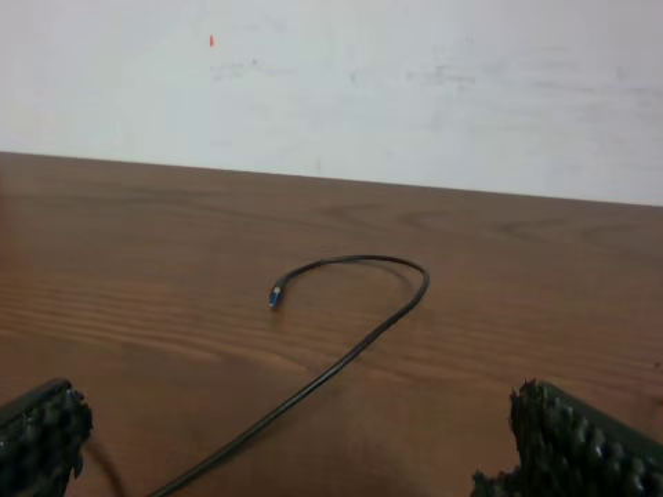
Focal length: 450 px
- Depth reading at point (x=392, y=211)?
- About 0.545 metres.
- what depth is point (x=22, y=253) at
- About 0.412 metres.
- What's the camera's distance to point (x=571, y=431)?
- About 0.081 metres.
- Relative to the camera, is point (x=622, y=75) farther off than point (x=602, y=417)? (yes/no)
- Yes.
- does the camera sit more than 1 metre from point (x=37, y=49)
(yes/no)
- No.
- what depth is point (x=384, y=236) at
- About 0.491 metres.
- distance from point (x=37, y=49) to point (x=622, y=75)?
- About 0.715 metres.
